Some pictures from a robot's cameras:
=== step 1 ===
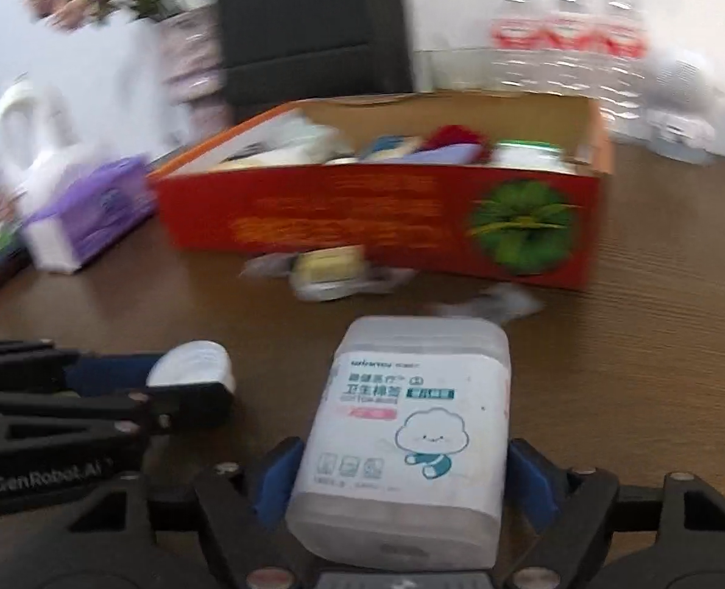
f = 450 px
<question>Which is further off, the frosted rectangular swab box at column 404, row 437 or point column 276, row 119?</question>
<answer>That would be point column 276, row 119.</answer>
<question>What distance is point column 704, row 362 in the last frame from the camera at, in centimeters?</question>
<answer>Estimated at 17.5 centimeters.</answer>
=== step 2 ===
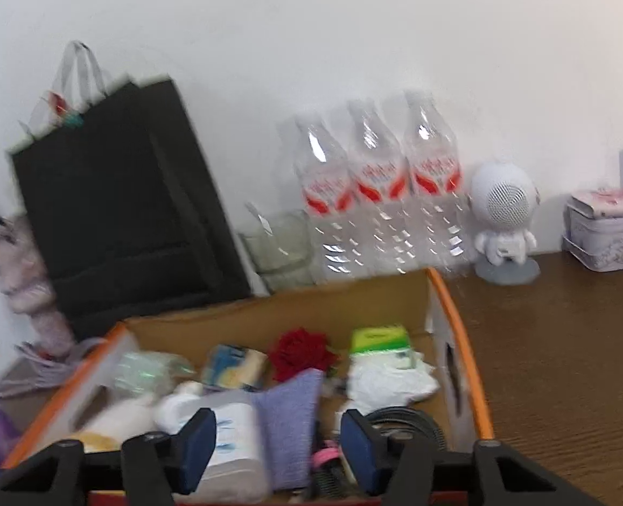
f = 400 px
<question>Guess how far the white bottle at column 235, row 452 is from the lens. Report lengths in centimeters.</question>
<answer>That's 22.6 centimeters.</answer>
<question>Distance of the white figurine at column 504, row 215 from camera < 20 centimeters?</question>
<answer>No.</answer>
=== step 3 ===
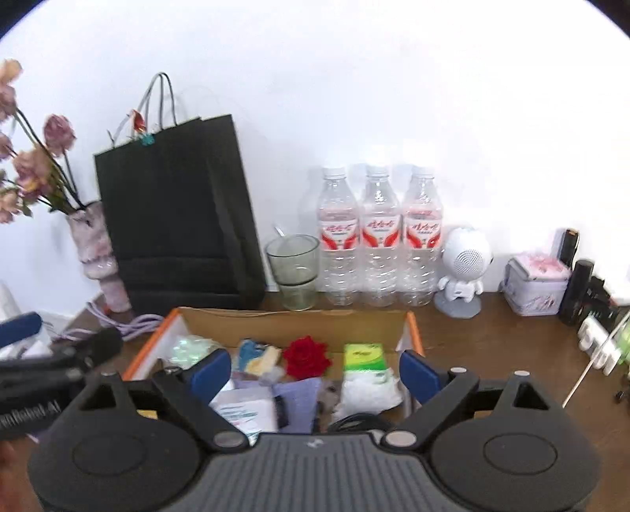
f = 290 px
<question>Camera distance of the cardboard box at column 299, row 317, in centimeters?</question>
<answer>I'd say 36.8 centimeters.</answer>
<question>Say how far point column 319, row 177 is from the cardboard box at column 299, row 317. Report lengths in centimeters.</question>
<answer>The distance is about 22.2 centimeters.</answer>
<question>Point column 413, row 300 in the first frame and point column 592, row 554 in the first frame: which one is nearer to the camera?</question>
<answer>It's point column 592, row 554 in the first frame.</answer>
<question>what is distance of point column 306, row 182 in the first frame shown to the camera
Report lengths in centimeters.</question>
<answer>27.0 centimeters.</answer>
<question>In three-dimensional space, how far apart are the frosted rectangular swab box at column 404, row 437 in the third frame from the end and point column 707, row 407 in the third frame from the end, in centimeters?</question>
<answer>14.8 centimeters or so.</answer>
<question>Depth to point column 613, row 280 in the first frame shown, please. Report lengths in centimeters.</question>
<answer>Maybe 24.0 centimeters.</answer>
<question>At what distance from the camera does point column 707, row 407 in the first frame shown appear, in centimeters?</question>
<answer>Depth: 15.4 centimeters.</answer>
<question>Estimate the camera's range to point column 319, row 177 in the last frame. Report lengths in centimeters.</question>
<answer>It's roughly 43.7 centimeters from the lens.</answer>
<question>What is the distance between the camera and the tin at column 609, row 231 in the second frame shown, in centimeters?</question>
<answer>Somewhere near 37.5 centimeters.</answer>
